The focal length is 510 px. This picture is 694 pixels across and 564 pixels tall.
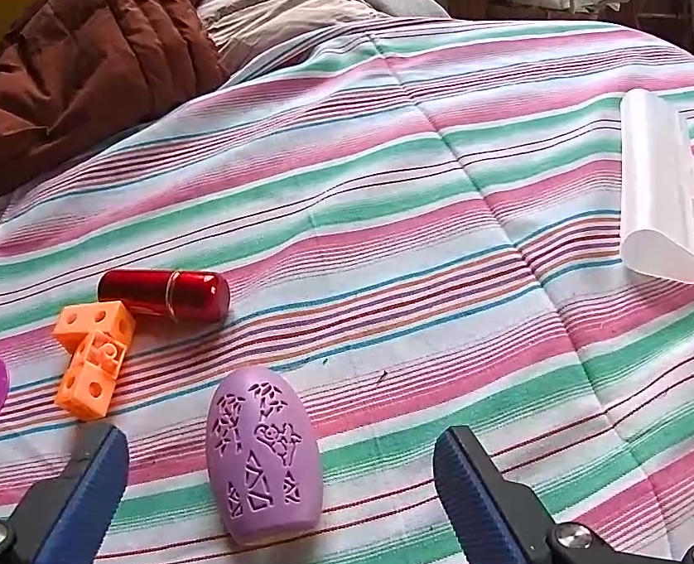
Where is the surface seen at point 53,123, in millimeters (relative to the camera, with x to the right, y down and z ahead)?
(-243, -137, 364)

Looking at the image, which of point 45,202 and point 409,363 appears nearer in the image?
point 409,363

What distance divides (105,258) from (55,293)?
39 millimetres

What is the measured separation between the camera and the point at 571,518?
166 millimetres

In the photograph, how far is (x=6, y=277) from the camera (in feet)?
0.945

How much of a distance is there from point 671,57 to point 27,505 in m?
0.562

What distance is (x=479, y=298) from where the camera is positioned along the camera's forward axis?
242mm

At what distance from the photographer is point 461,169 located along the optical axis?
30.7cm

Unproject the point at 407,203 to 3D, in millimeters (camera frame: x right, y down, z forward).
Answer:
(36, -45, 292)

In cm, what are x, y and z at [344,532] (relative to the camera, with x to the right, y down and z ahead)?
(0.1, 9.4, 17.7)

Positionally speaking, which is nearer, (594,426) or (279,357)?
(594,426)

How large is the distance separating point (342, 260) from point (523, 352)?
0.344 feet

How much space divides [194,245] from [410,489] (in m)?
0.185

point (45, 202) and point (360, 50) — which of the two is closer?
point (45, 202)

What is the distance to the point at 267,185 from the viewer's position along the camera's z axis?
315 millimetres

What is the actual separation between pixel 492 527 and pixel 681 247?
0.674 feet

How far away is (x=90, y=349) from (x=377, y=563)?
16.2 centimetres

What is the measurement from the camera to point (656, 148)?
0.861 feet

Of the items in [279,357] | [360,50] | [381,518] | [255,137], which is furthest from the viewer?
[360,50]

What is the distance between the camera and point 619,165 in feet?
0.950

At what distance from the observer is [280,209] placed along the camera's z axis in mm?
300

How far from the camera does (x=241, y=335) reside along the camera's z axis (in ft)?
0.786

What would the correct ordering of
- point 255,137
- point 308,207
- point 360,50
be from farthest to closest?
point 360,50 > point 255,137 > point 308,207
